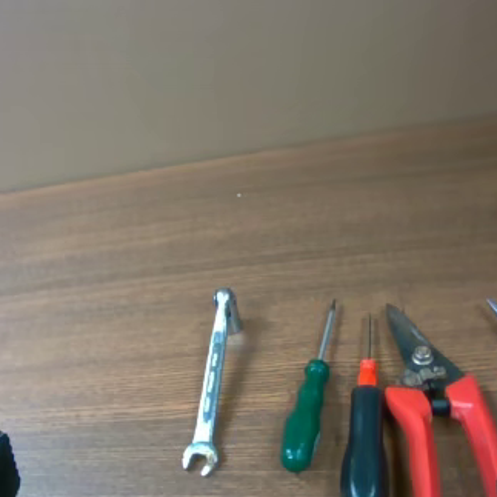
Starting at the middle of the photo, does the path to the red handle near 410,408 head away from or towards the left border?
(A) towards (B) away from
(B) away from
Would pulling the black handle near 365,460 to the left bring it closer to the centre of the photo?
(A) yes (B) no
(A) yes
